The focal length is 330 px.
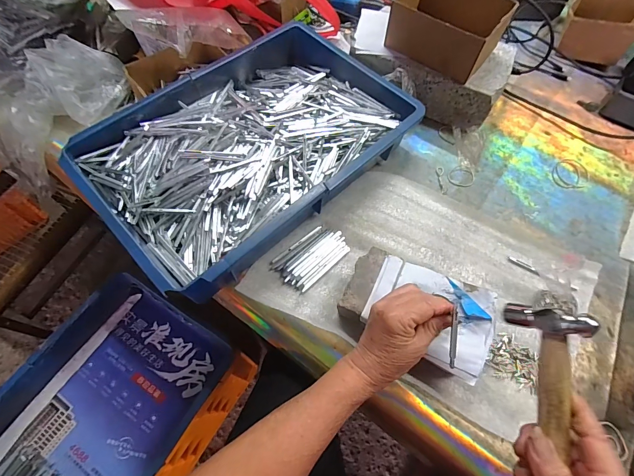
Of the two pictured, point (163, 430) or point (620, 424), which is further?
point (163, 430)

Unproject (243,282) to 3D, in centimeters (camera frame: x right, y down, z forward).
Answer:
(-9.3, 5.6, 42.1)

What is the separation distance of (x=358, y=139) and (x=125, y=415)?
605mm

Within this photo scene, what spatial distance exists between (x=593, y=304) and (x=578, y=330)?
0.26 m

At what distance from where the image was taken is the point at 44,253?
2.187 feet

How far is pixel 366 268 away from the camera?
0.40 meters

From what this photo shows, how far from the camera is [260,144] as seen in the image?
1.521 ft

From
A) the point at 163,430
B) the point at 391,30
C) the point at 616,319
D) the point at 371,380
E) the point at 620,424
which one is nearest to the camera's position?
the point at 371,380

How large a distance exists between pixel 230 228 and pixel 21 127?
348 millimetres

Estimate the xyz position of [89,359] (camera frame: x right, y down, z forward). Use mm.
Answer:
(-419, 224, 612)

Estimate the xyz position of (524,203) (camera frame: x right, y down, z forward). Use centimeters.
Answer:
(31.2, -5.3, 50.0)

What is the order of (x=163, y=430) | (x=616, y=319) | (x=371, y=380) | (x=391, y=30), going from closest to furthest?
1. (x=371, y=380)
2. (x=616, y=319)
3. (x=391, y=30)
4. (x=163, y=430)

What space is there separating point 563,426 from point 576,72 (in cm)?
66.2

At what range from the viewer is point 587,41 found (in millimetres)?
617

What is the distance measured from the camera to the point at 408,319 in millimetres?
305

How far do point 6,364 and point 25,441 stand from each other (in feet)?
1.34

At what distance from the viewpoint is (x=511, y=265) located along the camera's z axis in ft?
1.48

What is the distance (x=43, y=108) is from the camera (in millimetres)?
504

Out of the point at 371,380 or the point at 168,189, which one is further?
the point at 168,189

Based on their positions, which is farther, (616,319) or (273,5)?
(273,5)

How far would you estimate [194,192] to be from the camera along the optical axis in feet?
1.44

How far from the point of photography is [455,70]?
49.4 cm

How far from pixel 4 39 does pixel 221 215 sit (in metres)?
0.48
